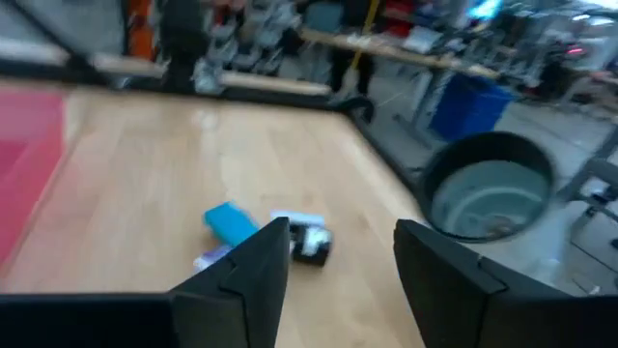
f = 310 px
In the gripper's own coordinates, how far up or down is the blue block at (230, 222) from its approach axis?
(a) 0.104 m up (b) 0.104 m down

b

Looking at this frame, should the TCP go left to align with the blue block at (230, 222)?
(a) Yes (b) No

a

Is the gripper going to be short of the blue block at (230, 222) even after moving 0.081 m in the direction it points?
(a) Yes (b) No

a

